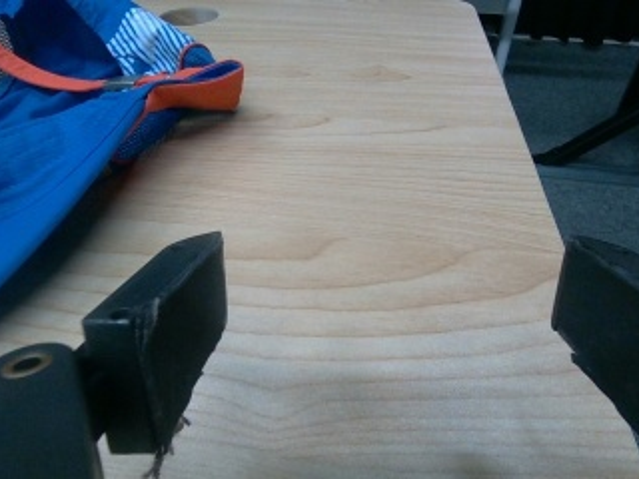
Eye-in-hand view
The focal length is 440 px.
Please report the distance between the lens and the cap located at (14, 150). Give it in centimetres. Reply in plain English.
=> The estimated depth of the cap located at (14, 150) from the camera is 18.1 cm.
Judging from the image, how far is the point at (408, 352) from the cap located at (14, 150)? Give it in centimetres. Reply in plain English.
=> The cap located at (14, 150) lies at a distance from the point at (408, 352) of about 17.2 cm.
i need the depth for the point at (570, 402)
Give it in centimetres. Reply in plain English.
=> Measured from the camera, the point at (570, 402) is 12.4 cm away.
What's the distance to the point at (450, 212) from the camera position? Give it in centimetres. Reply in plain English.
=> The range from the camera to the point at (450, 212) is 18.7 cm.
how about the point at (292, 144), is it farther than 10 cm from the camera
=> yes
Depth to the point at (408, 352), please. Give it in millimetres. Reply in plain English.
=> Relative to the camera, the point at (408, 352) sits at a depth of 138 mm.
